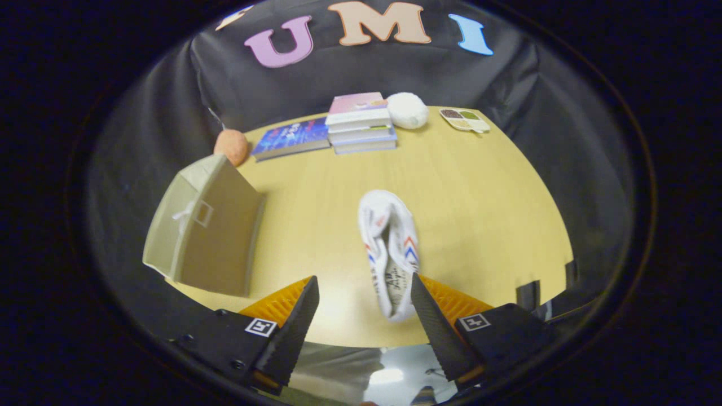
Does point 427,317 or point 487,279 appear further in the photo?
point 487,279

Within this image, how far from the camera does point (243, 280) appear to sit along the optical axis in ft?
0.94

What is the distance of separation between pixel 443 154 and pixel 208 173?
0.54 m

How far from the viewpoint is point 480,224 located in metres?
0.31

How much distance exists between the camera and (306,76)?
57.9 centimetres

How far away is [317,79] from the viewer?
0.60 meters

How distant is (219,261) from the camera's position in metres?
0.24

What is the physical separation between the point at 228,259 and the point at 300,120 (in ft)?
2.19

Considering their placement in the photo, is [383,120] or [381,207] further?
[383,120]

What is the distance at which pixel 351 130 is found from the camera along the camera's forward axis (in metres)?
0.43

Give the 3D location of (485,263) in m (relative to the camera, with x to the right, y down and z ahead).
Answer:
(0.214, 0.109, 0.266)

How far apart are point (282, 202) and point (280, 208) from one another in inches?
0.78

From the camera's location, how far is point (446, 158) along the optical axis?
434 mm

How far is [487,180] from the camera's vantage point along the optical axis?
1.254 feet

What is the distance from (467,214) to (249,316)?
0.38m

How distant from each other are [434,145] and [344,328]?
0.54 meters

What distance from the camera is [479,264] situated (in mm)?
267

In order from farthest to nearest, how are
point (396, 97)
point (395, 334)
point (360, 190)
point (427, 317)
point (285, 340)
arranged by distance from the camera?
point (396, 97) → point (360, 190) → point (395, 334) → point (427, 317) → point (285, 340)

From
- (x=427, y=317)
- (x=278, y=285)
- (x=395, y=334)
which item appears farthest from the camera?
(x=278, y=285)

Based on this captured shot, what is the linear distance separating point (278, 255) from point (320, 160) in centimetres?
29.8

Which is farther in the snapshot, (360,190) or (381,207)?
(360,190)

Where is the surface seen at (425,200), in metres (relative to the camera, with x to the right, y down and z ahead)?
(0.121, -0.022, 0.356)

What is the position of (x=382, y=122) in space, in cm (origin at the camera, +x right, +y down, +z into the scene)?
(4.3, -25.5, 41.8)
